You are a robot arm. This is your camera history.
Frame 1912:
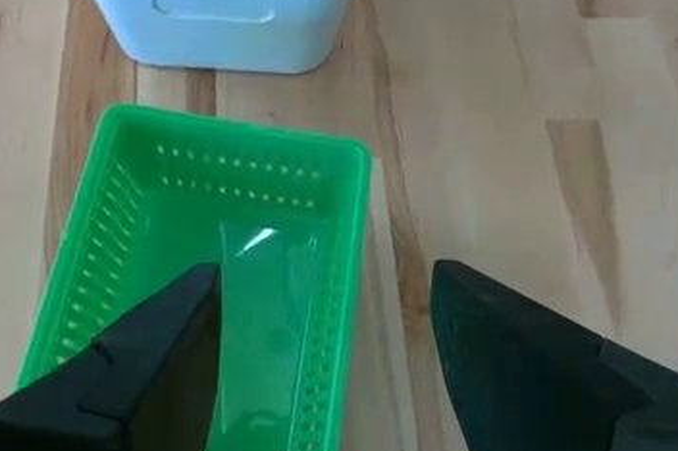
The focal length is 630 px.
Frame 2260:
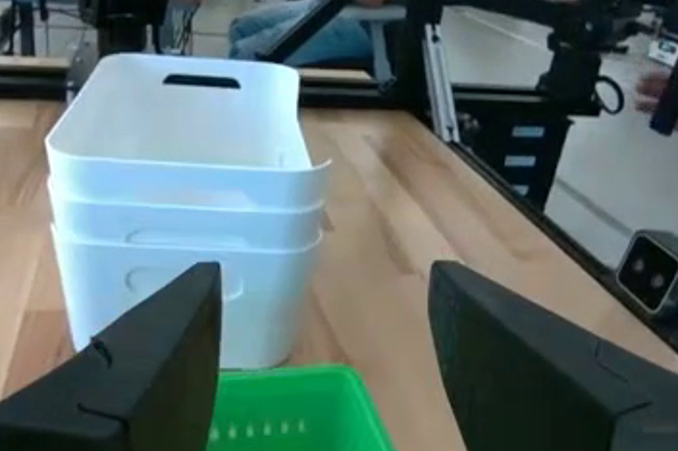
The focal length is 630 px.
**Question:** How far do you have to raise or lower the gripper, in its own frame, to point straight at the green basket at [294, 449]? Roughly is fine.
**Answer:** 13 cm down

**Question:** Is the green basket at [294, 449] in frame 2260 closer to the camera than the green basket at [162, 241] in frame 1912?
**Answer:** Yes

